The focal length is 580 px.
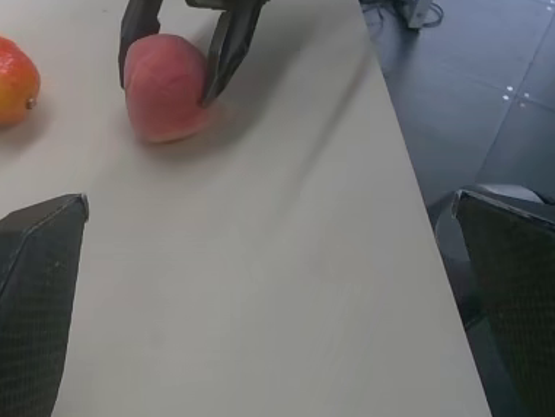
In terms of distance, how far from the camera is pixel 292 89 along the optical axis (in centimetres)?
36.1

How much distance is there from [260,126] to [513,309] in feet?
0.864

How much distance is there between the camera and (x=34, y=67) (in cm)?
32.1

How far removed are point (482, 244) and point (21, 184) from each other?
0.864 feet

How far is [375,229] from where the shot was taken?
305 mm

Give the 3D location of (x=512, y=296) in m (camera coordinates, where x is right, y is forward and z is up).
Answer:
(0.034, 0.088, -0.013)

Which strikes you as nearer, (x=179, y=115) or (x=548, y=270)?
(x=548, y=270)

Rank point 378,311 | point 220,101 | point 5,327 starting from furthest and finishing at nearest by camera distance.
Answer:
point 220,101
point 378,311
point 5,327

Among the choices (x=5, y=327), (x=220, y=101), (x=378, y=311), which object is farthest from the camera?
(x=220, y=101)

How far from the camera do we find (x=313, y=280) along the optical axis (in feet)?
0.929

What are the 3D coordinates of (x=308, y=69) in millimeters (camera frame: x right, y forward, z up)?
(19, 374, 91)

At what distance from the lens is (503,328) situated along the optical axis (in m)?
0.091

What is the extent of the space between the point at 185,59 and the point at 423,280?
164 mm

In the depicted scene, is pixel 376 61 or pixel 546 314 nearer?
pixel 546 314

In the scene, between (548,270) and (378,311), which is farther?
(378,311)

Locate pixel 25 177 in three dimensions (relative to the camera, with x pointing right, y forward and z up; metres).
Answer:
(-0.138, 0.300, 0.017)

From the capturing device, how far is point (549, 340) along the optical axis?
0.080 m

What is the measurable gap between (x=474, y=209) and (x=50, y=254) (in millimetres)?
69

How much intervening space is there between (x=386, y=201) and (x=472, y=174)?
0.891 m

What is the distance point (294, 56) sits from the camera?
38.1cm

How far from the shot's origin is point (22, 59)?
314 millimetres

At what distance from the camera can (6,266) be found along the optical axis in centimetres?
6.6

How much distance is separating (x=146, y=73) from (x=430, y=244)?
0.556 feet
